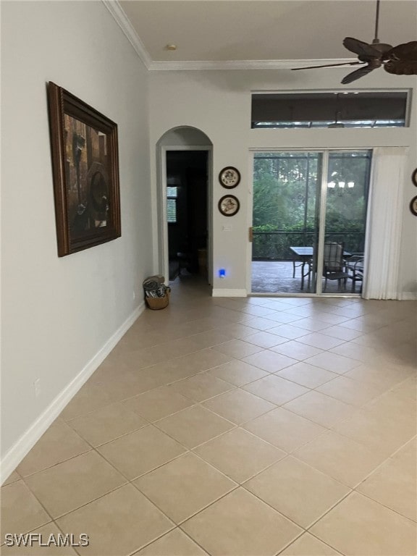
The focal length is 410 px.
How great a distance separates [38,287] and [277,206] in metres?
4.56

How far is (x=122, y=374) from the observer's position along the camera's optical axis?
3.55 meters

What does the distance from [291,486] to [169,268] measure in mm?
5687

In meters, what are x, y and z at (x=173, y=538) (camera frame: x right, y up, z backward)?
(-0.16, -1.17, -1.84)

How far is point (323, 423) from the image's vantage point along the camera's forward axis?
2.79m

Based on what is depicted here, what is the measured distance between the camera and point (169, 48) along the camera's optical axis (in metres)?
5.17

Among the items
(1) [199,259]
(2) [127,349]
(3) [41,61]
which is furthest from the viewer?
(1) [199,259]

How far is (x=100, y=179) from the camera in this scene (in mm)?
3701

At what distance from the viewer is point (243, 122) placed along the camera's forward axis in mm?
5980

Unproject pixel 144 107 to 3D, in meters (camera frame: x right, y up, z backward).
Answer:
(-0.89, 2.36, -5.69)

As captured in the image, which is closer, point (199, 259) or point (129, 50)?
point (129, 50)

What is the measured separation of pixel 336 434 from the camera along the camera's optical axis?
105 inches

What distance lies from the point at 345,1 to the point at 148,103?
9.66 feet

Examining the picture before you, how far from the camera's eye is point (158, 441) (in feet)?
8.41

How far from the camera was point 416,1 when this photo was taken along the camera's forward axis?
13.1 feet

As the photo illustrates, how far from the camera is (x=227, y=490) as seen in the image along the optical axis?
2143 mm

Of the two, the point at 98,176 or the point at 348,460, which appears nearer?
the point at 348,460

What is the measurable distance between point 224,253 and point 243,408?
3.61m

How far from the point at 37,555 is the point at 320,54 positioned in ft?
19.4

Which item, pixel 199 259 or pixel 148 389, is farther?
pixel 199 259

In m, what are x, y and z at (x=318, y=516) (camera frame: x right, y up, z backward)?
(0.53, -1.14, -1.97)

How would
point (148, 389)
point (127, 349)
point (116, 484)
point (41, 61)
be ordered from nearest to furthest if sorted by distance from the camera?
1. point (116, 484)
2. point (41, 61)
3. point (148, 389)
4. point (127, 349)

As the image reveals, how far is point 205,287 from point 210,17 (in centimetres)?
400
